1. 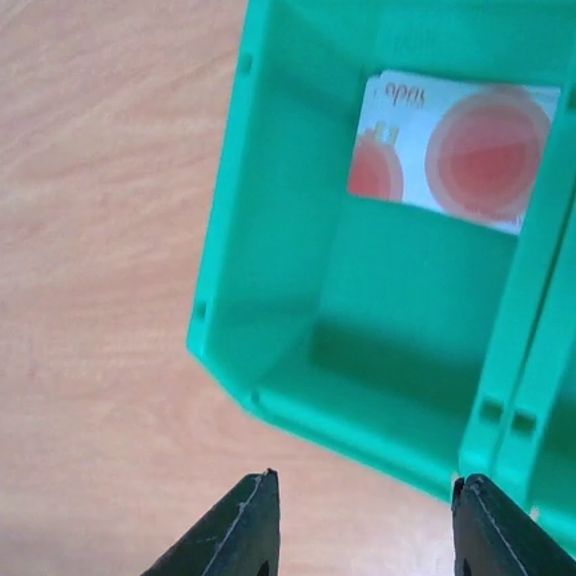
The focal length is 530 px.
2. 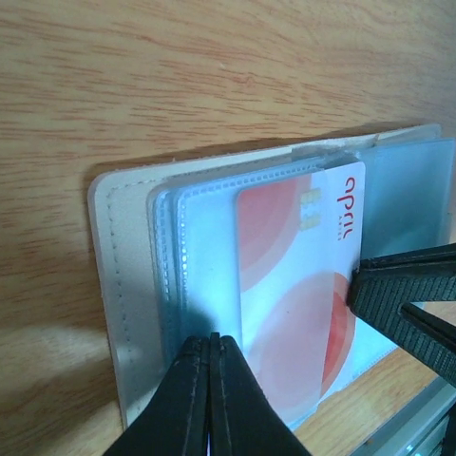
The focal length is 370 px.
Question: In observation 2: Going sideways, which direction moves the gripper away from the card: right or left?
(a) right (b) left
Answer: (b)

